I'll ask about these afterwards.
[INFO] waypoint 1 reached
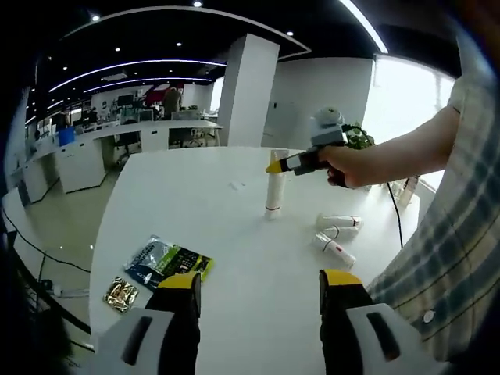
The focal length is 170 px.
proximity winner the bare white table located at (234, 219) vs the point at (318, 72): The bare white table located at (234, 219)
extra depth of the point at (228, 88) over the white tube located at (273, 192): 1.99 m
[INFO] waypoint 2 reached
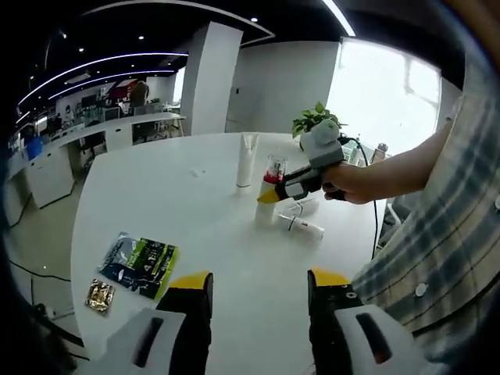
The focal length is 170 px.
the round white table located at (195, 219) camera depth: 0.36 m
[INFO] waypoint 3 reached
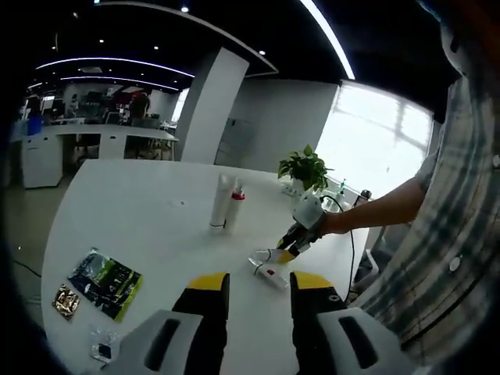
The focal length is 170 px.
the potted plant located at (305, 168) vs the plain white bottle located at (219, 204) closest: The plain white bottle
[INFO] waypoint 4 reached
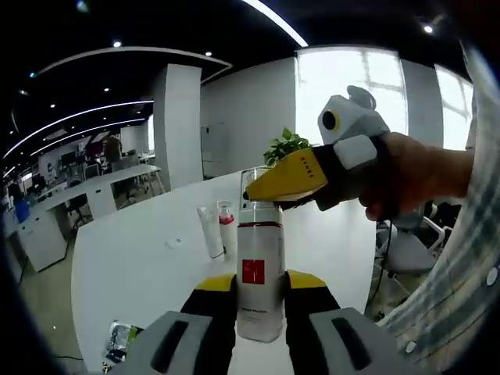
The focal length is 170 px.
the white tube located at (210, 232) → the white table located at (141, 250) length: 0.32 m
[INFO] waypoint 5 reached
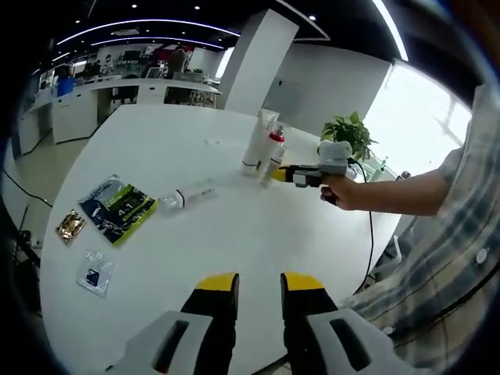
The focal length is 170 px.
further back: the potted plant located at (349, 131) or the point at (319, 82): The point at (319, 82)
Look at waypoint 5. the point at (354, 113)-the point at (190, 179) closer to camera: The point at (190, 179)
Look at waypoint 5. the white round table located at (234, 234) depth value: 0.29 m
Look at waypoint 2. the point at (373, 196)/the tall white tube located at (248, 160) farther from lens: The tall white tube located at (248, 160)
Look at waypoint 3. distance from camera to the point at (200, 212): 0.55 m
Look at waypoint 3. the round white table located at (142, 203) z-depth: 0.45 m
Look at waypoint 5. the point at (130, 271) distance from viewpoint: 0.16 m
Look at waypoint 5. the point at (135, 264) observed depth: 0.17 m
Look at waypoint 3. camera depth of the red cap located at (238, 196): 0.46 m
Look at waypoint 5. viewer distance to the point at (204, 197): 0.33 m
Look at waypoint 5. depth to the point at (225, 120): 0.80 m
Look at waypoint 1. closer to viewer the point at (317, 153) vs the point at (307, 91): The point at (317, 153)
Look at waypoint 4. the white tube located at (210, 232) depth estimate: 0.38 m
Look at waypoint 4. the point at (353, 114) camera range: 0.13 m
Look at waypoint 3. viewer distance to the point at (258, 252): 0.44 m
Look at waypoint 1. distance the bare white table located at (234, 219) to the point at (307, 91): 3.23 m
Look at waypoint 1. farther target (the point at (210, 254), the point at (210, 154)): The point at (210, 154)
